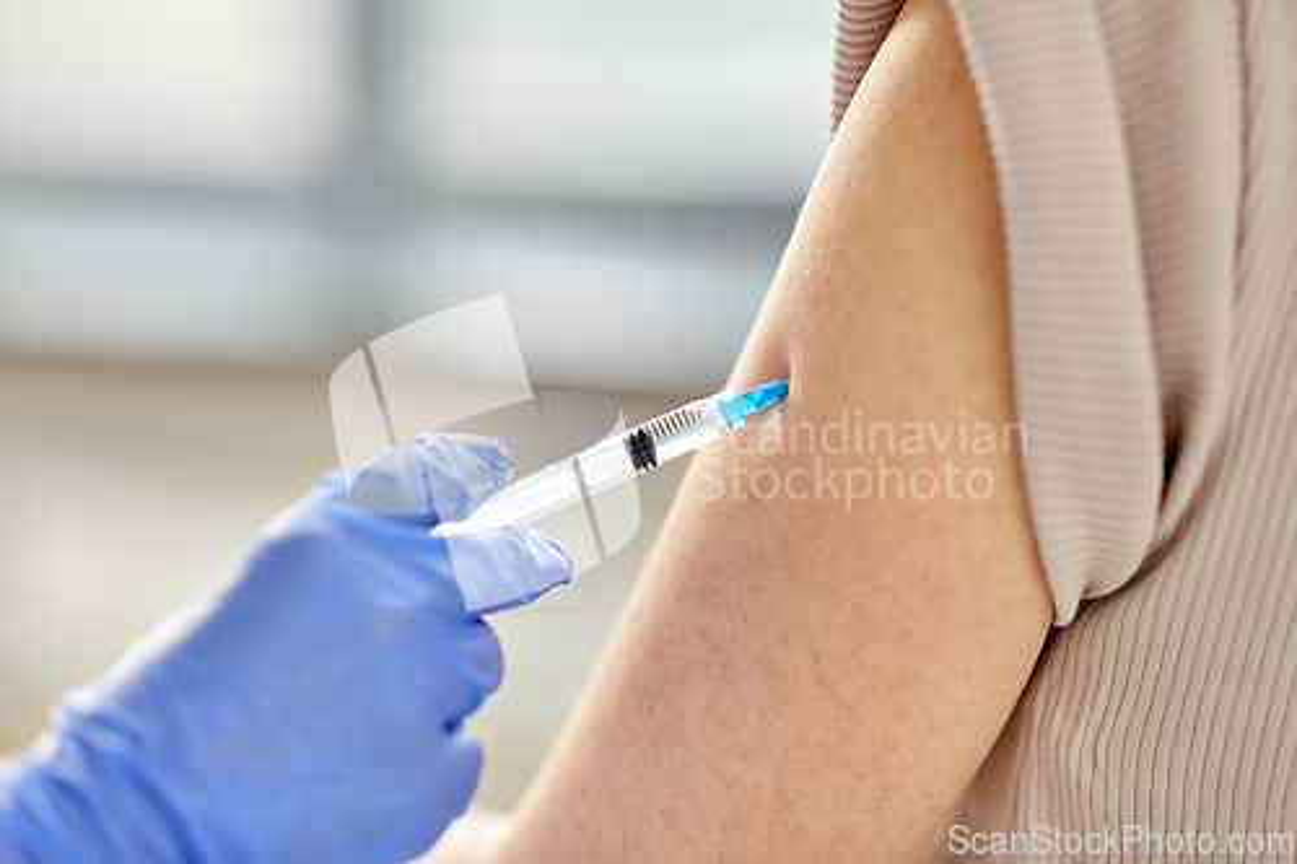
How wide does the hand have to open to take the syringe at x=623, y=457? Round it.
1 cm.
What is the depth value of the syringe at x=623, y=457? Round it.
26 cm.
